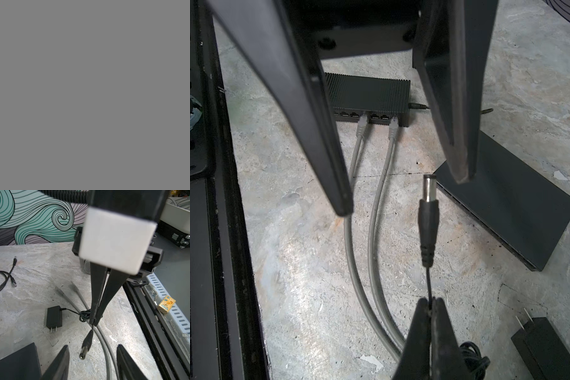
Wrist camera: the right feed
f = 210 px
Operator: Out of the flat black box at (x=512, y=210) and pixel (x=253, y=149), which is closer in?
Robot: flat black box at (x=512, y=210)
Operator: Estimate the camera's range to pixel (x=341, y=308). Report lengths in m. Just the number.
Robot: 0.237
Operator: How far does pixel (x=349, y=260) lie from the point of view of this shot? Report lengths in m. Just the number.
Robot: 0.249
Operator: which is nearer, pixel (x=441, y=200) or pixel (x=421, y=119)
Robot: pixel (x=441, y=200)
